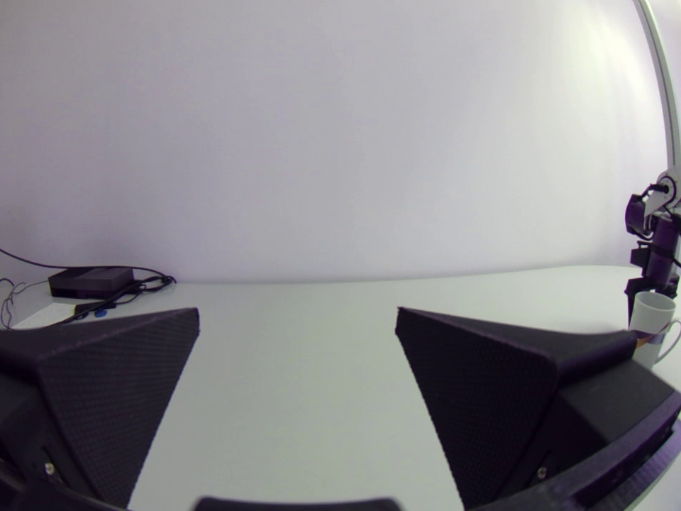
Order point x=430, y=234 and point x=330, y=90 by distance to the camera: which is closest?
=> Point x=330, y=90.
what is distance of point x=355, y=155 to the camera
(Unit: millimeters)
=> 713 millimeters.
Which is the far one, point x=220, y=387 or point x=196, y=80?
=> Point x=196, y=80.
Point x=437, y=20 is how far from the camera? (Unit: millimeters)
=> 627 millimeters.
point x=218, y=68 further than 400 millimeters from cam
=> Yes.
